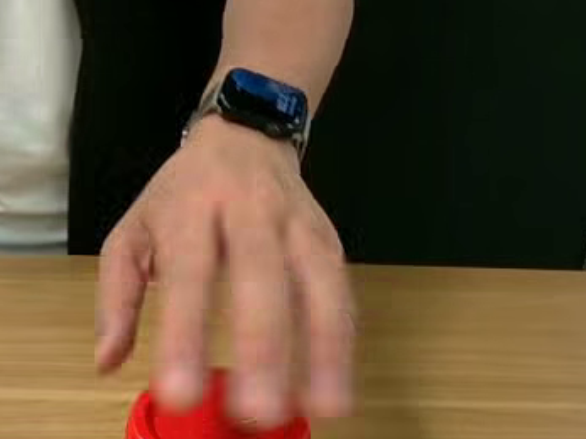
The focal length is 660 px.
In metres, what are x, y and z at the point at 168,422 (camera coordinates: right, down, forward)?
(-0.040, 0.066, 0.206)

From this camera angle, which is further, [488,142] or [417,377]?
[488,142]

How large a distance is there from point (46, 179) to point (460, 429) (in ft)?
1.41

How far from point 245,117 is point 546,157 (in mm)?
506

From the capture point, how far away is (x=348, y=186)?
73.3cm

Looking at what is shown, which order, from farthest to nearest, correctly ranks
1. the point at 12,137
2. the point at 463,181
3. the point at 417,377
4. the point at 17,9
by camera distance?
1. the point at 463,181
2. the point at 12,137
3. the point at 17,9
4. the point at 417,377

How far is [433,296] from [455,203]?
0.593ft

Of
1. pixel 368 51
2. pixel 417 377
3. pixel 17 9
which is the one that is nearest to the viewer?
pixel 417 377

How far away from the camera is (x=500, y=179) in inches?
29.42

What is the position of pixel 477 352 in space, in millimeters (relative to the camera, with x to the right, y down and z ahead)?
(138, 101, 514)

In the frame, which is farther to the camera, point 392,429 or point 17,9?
point 17,9

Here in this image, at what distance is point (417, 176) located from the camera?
73.7 cm

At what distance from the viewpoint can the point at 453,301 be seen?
593 millimetres

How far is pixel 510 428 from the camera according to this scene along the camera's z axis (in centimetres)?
42.5

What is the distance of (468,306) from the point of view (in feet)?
1.93

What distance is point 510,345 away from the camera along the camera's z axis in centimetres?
52.8

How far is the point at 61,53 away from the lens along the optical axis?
57.2 cm

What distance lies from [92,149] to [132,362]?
9.50 inches

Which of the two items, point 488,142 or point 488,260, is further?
point 488,260

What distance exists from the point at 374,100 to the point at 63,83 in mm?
312

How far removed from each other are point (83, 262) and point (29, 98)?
158 mm

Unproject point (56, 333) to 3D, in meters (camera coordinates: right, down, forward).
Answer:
(-0.179, 0.086, 0.474)

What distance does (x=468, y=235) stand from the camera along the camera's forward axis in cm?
76.8
